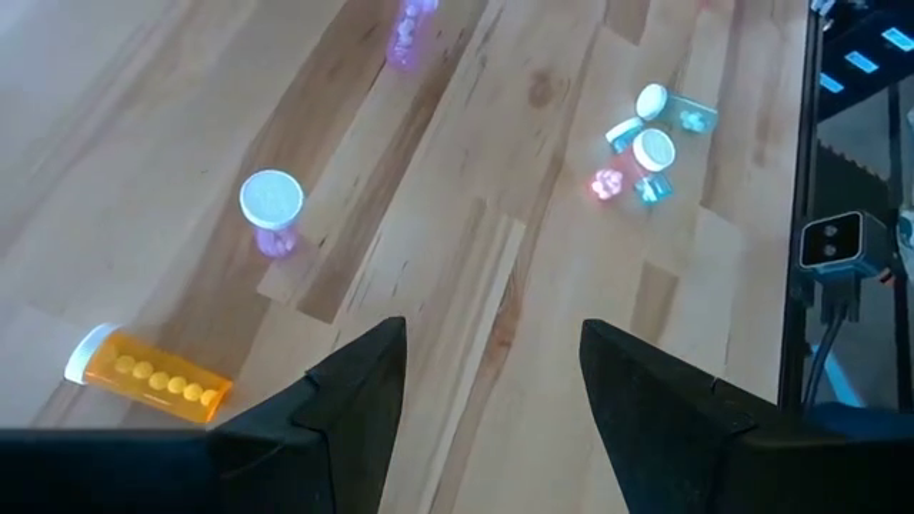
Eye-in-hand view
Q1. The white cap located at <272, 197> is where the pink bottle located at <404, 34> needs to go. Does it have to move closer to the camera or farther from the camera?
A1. Closer

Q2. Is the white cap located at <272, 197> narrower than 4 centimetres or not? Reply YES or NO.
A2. YES

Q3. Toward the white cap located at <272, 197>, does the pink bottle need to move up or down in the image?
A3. Down

